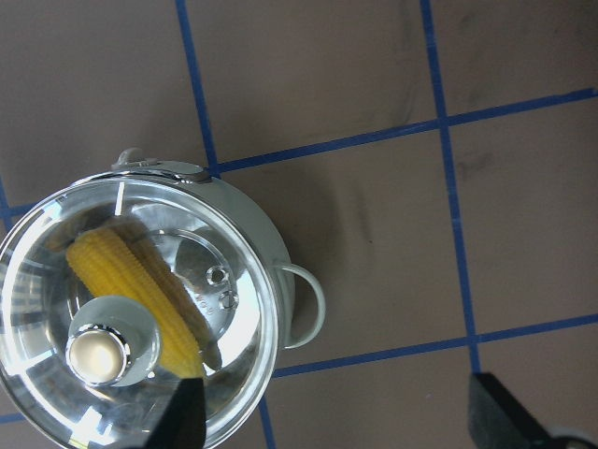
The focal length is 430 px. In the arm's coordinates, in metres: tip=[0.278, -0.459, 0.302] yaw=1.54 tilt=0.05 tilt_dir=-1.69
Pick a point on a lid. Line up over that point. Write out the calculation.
Lid: pixel (84, 402)
Spot straight below the gripper: (327, 253)
Gap right in the picture ≈ -0.209 m
Gap up in the picture ≈ -0.106 m
Picture right, in the arm's axes = (cos(yaw), sin(yaw)) = (cos(1.54), sin(1.54)) = (0.031, 1.000)
Picture up, in the arm's axes = (-sin(yaw), cos(yaw)) = (-1.000, 0.031)
Move = gap right · picture right + gap up · picture up = -0.209 · (0.031, 1.000) + (-0.106) · (-1.000, 0.031) = (0.100, -0.212) m
Target = tip + move = (0.278, -0.459) + (0.100, -0.212) = (0.378, -0.671) m
Distance to move = √(0.100² + (-0.212)²) = 0.234 m
Lined up to begin with (within 0.02 m)? 0.234 ≥ 0.02, so no
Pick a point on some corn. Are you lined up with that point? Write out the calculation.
Corn: pixel (98, 256)
Spot straight below the gripper: (327, 253)
Gap right in the picture ≈ -0.201 m
Gap up in the picture ≈ 0.014 m
Picture right, in the arm's axes = (cos(yaw), sin(yaw)) = (cos(1.54), sin(1.54)) = (0.031, 1.000)
Picture up, in the arm's axes = (-sin(yaw), cos(yaw)) = (-1.000, 0.031)
Move = gap right · picture right + gap up · picture up = -0.201 · (0.031, 1.000) + 0.014 · (-1.000, 0.031) = (-0.020, -0.201) m
Target = tip + move = (0.278, -0.459) + (-0.020, -0.201) = (0.258, -0.660) m
Distance to move = √((-0.020)² + (-0.201)²) = 0.202 m
Lined up (within 0.02 m)? 0.202 ≥ 0.02, so no
